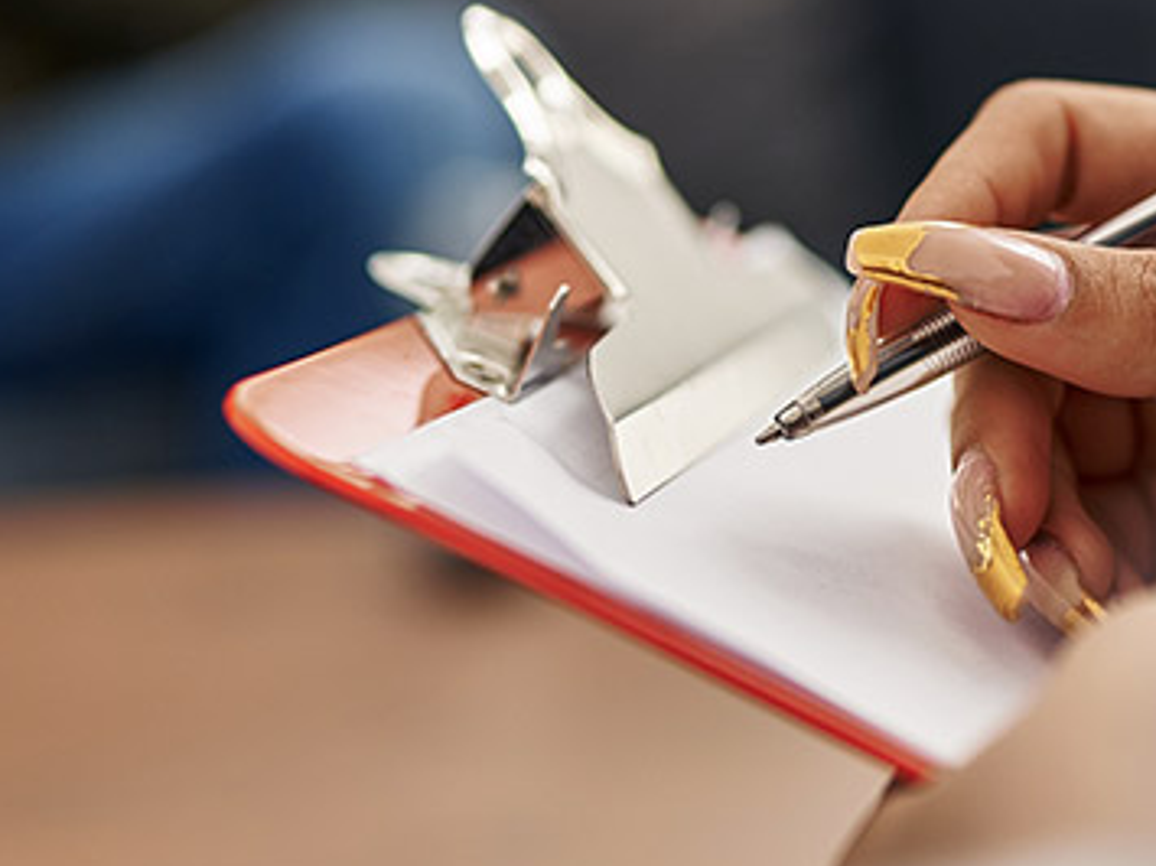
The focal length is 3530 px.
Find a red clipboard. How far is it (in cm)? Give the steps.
Position in the image: (421, 392)
Endpoints: (268, 372), (916, 779)
Span in pixels = sqrt((916 - 268)**2 + (779 - 372)**2) = 765 px
Real span ~ 9.7 cm
Depth = focal length * real span / span in pixels = 3530 * 9.7 / 765 = 44.8 cm
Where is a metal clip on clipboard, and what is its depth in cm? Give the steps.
Position in the image: (617, 281)
Endpoints: (460, 34), (760, 421)
Span in pixels = sqrt((760 - 460)**2 + (421 - 34)**2) = 490 px
Real span ~ 6.5 cm
Depth = focal length * real span / span in pixels = 3530 * 6.5 / 490 = 46.8 cm
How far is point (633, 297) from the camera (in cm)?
46.9
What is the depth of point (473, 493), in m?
0.442
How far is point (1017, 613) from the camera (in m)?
0.449
